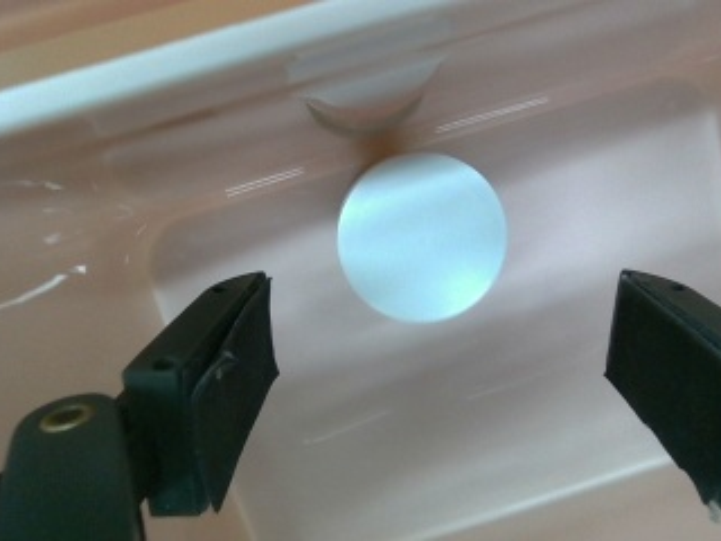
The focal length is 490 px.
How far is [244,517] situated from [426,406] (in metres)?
0.080

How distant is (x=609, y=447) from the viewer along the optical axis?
0.604 feet

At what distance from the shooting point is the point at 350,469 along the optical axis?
0.184m

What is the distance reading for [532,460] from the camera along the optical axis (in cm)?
18.5

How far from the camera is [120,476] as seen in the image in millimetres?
55

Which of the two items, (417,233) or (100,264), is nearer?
(417,233)

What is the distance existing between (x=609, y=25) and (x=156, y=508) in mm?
179

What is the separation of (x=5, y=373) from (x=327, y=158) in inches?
5.21

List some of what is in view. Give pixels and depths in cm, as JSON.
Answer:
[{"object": "pale disc", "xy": [422, 237], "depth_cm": 11.3}]

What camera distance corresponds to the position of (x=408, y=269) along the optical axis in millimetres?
115

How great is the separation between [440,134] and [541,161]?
0.120 feet

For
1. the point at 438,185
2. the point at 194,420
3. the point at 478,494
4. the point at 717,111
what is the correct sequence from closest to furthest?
the point at 194,420 → the point at 438,185 → the point at 717,111 → the point at 478,494

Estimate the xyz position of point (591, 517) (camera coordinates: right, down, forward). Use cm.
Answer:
(8.7, 9.3, 17.8)

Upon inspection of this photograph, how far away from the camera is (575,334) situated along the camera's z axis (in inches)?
6.92

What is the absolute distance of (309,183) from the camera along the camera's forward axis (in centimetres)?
16.5

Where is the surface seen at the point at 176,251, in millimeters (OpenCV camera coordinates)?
(-61, -6, 168)

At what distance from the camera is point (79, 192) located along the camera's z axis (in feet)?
0.539

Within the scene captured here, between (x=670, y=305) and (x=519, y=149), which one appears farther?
(x=519, y=149)
